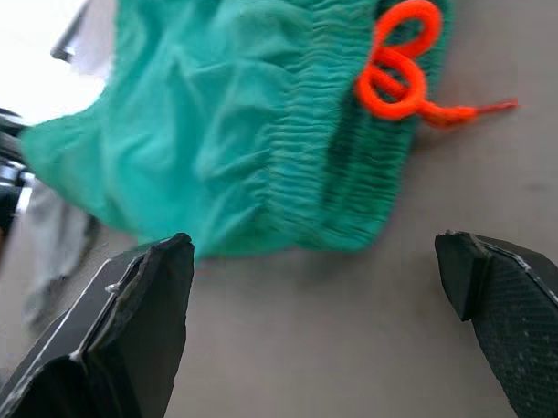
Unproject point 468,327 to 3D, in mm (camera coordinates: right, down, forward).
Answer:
(49, 31, 91)

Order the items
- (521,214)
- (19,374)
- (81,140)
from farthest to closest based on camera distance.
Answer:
(81,140), (521,214), (19,374)

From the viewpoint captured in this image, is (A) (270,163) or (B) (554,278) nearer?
(B) (554,278)

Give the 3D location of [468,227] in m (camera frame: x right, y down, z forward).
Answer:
(0.054, 0.005, 0.100)

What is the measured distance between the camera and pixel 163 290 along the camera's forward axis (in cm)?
7.2

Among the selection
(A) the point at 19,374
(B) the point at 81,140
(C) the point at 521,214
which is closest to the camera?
(A) the point at 19,374

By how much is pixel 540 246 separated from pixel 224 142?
3.65 inches

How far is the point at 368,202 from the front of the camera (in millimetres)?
109

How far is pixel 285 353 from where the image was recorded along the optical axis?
0.137 meters

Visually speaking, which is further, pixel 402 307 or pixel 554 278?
pixel 402 307

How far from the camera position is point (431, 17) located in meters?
0.097

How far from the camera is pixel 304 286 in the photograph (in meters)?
0.137

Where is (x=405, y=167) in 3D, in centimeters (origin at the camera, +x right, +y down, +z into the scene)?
(4.1, -1.3, 11.4)

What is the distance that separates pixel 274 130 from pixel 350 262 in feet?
0.173

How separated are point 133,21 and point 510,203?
0.677 ft

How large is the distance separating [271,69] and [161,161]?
2.98 inches

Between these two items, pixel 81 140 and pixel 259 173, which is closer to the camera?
pixel 259 173

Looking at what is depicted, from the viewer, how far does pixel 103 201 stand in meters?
0.219

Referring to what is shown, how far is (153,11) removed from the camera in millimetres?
189

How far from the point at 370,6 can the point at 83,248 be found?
31.1 centimetres

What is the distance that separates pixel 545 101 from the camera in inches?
3.75

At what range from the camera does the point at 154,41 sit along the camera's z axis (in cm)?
19.2

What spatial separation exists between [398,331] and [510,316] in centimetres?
3.9
